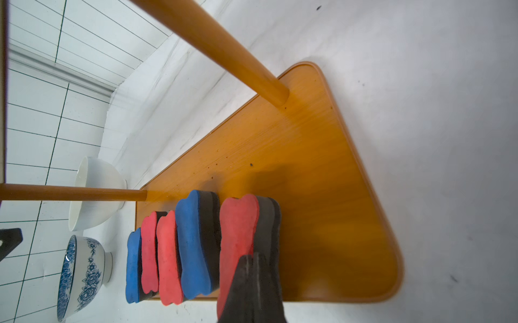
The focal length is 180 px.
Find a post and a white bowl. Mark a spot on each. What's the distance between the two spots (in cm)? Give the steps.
Post: pixel (186, 18), depth ~ 7.9 cm
White bowl: pixel (98, 174), depth ~ 29.6 cm
Offset across the image ~ 23.6 cm
Depth offset = 29.6 - 7.9 = 21.7 cm
Distance = sqrt(offset across the image**2 + depth offset**2) = sqrt(23.6**2 + 21.7**2) = 32.1 cm
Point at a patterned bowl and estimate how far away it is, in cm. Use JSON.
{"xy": [87, 263], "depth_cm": 28.8}
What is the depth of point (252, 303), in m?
0.066
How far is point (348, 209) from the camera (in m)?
0.094
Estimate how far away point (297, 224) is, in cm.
11.0
